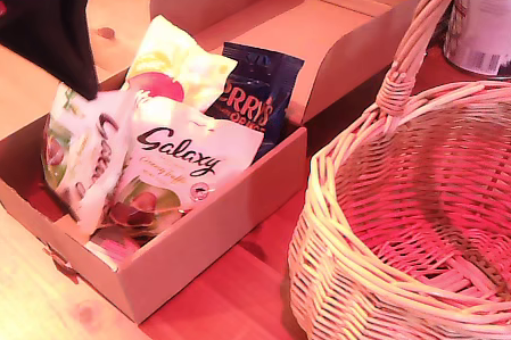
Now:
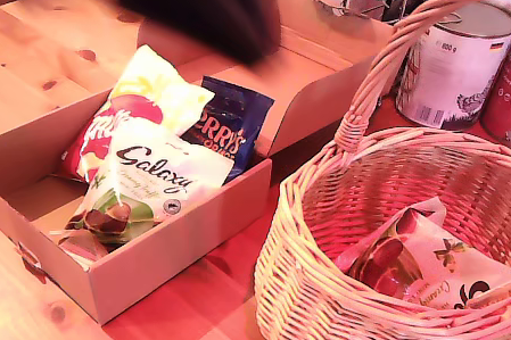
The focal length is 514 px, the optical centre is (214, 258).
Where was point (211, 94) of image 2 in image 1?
[233, 63]
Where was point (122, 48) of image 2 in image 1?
[140, 21]
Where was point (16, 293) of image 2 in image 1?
[43, 296]
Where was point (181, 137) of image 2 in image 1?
[205, 112]
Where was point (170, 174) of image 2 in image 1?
[195, 155]
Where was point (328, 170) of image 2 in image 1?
[369, 137]
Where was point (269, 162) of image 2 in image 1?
[303, 130]
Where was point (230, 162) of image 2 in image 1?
[260, 135]
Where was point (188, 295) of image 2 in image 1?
[221, 286]
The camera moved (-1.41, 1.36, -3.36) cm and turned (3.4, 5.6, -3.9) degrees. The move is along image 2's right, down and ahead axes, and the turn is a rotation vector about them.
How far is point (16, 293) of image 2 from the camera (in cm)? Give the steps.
Same point in image 1: (43, 296)
Lens distortion: small
Without the rotation = (43, 296) rotated by (-3.4, -5.6, 3.9) degrees = (-19, 315)
Disparity in x = -19 - 16 = -35 px
Pixels from centre = -19 - 214 = -233 px
Depth = (focal length · move right - pixels from centre · move ahead) / disparity = (514 · (-1.41) - (-233) · (-3.36)) / (-35) = (-724.74 - 782.88) / (-35) = -1507.62 / (-35) = 43.1 cm
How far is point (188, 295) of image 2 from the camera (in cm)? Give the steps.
Same point in image 1: (221, 286)
Lens distortion: small
Without the rotation = (221, 286) rotated by (-3.4, -5.6, 3.9) degrees = (168, 316)
Disparity in y = 316 - 295 = 21 px
Pixels from centre = 316 - 258 = 58 px
Depth = (focal length · move down - pixels from centre · move ahead) / disparity = (514 · 1.36 - 58 · (-3.36)) / 21 = (699.04 - (-194.88)) / 21 = 893.92 / 21 = 42.6 cm
